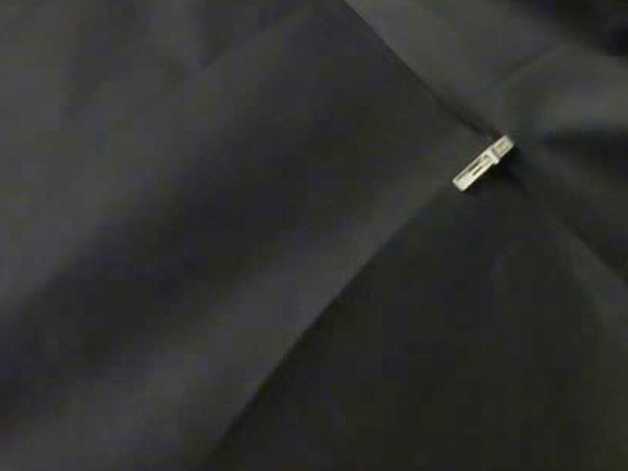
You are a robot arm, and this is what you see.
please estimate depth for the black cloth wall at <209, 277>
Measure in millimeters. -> 630 millimeters
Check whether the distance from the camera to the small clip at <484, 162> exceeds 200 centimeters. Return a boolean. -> false
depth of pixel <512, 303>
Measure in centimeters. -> 67.8 centimeters
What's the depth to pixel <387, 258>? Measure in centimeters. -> 66.8 centimeters
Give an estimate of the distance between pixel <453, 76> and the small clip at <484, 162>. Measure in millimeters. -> 156 millimeters
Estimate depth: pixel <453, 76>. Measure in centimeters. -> 70.6 centimeters
